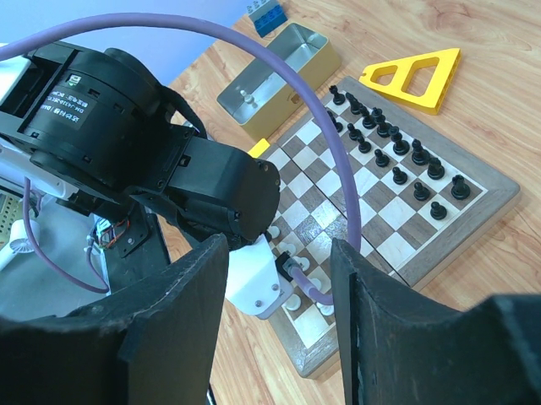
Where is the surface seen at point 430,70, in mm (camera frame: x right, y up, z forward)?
(216, 179, 474)

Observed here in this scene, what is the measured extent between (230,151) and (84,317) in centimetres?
16.9

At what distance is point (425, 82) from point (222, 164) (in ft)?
1.20

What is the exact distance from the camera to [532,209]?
338 millimetres

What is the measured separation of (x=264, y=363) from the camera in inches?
16.54

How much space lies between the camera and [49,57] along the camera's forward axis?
0.22 m

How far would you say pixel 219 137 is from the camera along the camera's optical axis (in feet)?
2.16

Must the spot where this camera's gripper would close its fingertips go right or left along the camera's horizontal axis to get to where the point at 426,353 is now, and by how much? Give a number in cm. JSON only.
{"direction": "right", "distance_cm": 1.8}

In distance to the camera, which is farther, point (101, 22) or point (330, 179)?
point (330, 179)

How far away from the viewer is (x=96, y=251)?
2.272 ft

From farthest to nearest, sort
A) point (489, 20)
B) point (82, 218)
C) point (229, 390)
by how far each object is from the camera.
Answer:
point (82, 218)
point (489, 20)
point (229, 390)

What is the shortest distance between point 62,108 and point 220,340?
0.35 metres

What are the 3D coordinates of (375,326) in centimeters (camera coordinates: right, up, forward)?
(2.0, -2.3, 6.7)

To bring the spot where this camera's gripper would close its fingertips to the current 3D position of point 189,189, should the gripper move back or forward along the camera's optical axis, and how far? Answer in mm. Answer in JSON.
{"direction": "forward", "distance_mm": 79}

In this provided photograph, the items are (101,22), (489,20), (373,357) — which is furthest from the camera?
(489,20)

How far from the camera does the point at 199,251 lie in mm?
124

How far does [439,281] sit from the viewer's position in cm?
35.6

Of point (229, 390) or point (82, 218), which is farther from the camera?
point (82, 218)

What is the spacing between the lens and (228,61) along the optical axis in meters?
0.76

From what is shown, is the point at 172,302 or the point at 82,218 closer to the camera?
the point at 172,302

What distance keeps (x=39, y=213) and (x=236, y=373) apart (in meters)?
0.71

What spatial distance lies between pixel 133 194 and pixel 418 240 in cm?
26.9

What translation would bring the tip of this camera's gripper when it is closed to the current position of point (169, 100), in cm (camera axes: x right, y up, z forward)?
(-7.4, 8.9, 10.9)

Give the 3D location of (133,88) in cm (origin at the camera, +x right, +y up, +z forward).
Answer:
(-8.2, 6.9, 22.3)

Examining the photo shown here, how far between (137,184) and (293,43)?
0.49 meters

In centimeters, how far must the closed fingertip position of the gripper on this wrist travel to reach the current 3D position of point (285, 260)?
17.8

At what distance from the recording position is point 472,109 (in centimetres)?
41.9
